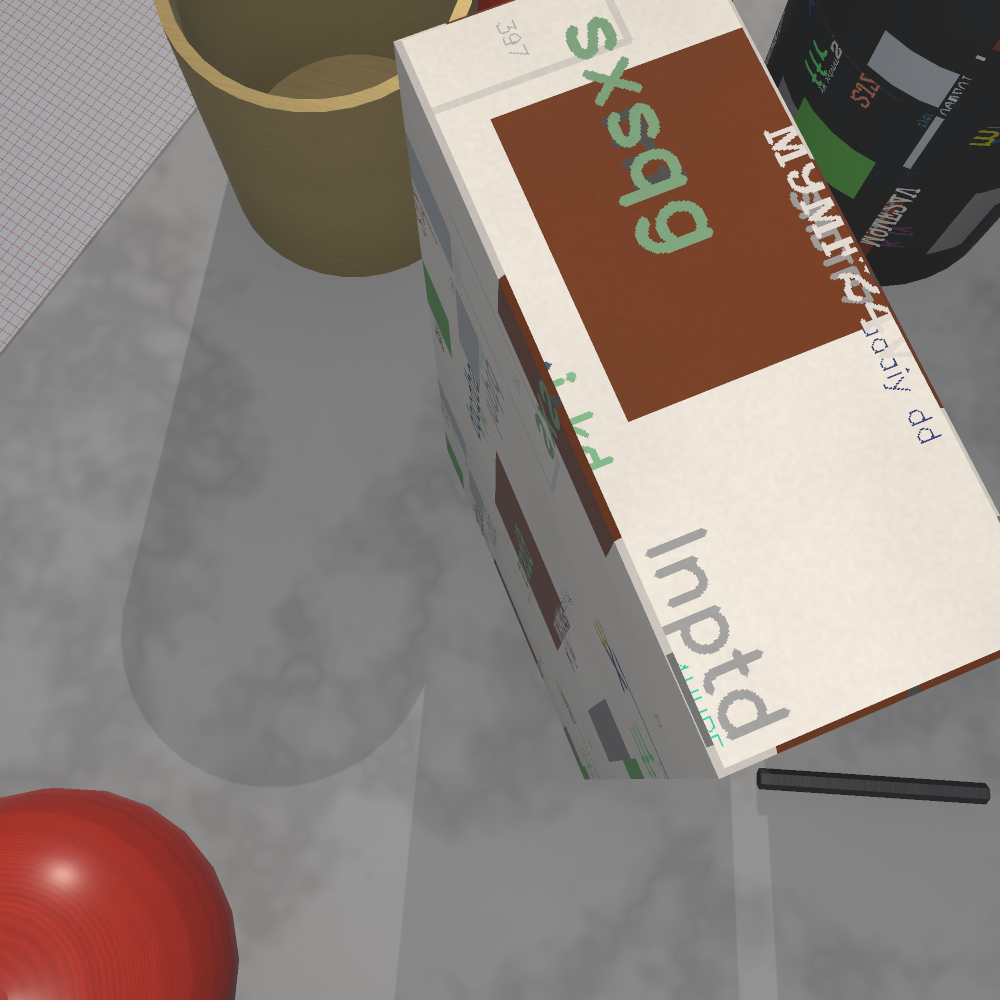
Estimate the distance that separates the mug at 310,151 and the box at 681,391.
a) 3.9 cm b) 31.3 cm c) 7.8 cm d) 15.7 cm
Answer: d) 15.7 cm
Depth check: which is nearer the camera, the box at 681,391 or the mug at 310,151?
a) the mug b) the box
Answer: b) the box
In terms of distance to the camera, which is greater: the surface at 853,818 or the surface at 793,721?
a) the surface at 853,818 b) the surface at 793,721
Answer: a) the surface at 853,818
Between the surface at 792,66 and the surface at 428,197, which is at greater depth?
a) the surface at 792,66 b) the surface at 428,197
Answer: a) the surface at 792,66
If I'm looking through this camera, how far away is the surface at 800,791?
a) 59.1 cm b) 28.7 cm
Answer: b) 28.7 cm
